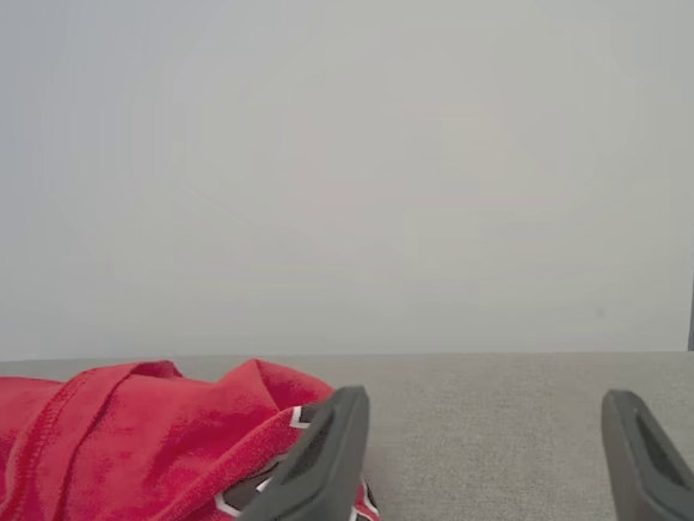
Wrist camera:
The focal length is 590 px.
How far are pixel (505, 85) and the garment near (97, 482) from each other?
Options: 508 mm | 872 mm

508 mm

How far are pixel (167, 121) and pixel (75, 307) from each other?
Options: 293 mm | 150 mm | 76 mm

293 mm

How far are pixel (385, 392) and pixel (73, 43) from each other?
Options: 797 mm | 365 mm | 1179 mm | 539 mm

539 mm

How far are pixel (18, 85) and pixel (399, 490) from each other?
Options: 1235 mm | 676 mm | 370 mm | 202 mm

676 mm

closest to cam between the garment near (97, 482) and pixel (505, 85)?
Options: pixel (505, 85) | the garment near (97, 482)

the garment near (97, 482)

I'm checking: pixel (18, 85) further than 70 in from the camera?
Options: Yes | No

No

